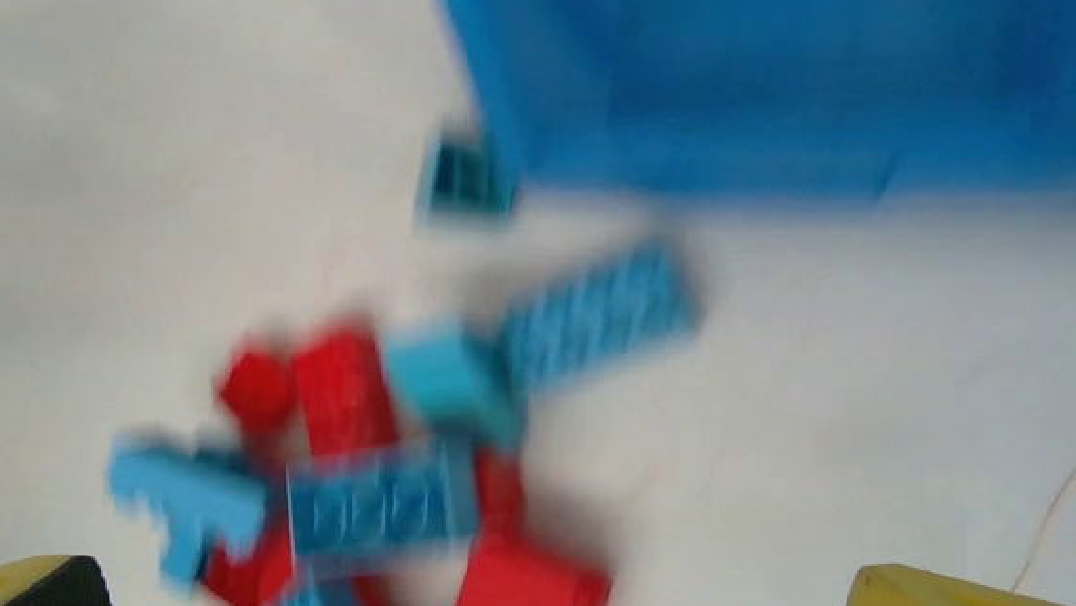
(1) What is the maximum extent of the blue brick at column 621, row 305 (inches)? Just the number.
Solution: 3
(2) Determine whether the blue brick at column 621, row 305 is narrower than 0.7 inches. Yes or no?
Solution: No
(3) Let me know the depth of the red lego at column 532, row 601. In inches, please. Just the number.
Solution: 9
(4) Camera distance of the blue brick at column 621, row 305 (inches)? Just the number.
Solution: 10
